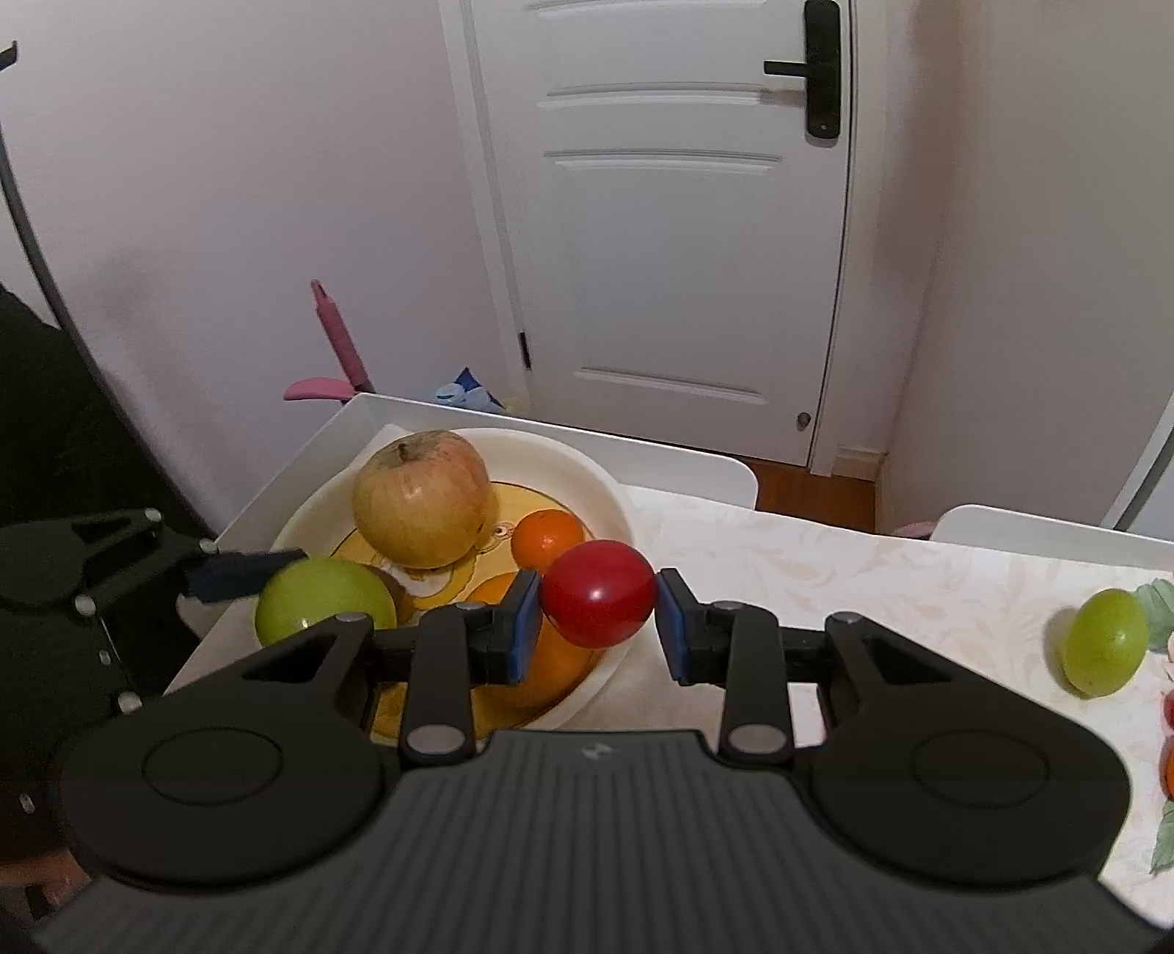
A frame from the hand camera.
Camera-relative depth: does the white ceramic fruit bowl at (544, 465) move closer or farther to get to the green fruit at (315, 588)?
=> Closer.
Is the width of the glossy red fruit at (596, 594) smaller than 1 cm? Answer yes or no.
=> No.
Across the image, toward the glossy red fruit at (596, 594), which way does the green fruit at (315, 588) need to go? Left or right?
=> Right.
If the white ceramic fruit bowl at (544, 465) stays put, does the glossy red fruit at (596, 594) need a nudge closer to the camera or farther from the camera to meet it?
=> Farther.
